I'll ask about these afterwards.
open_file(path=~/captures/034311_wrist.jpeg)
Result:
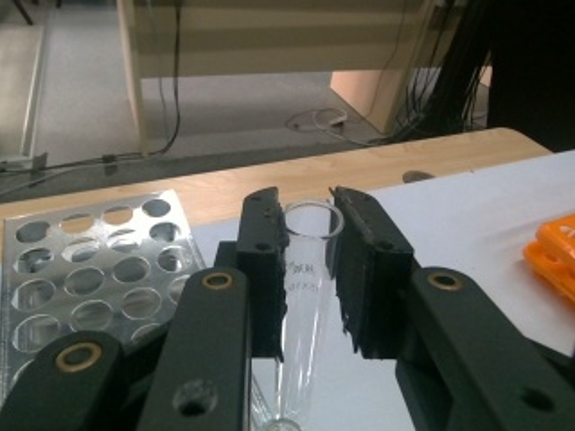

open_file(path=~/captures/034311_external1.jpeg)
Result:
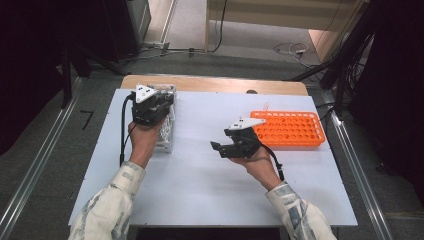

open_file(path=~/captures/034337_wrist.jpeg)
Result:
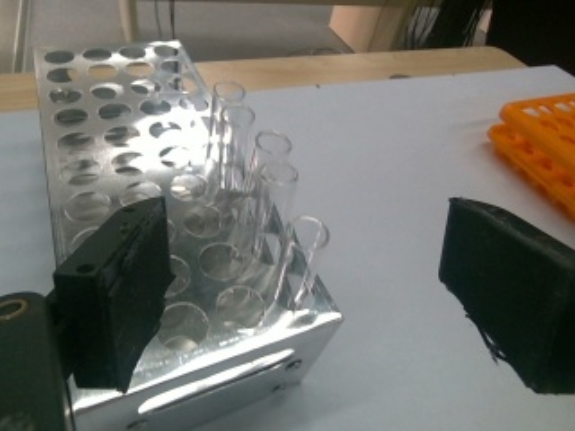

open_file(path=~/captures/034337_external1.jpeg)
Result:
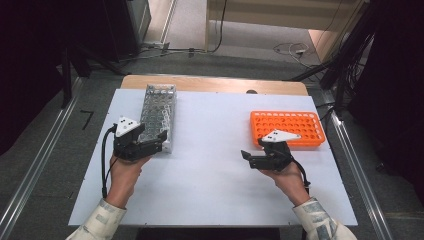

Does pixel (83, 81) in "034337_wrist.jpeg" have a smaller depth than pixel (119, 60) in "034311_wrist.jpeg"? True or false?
True

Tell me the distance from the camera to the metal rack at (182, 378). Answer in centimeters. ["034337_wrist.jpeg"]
13.4 cm

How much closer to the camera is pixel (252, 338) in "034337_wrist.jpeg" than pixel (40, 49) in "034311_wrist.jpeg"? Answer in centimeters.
216.4 cm

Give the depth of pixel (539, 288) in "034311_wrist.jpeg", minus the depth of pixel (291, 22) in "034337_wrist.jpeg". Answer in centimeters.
-191.3 cm

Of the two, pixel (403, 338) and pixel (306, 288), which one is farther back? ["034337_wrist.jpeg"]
Pixel (403, 338)

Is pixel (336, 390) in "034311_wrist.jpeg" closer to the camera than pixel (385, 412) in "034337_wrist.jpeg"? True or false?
False

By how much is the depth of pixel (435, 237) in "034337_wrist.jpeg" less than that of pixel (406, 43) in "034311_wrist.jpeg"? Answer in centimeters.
129.8 cm

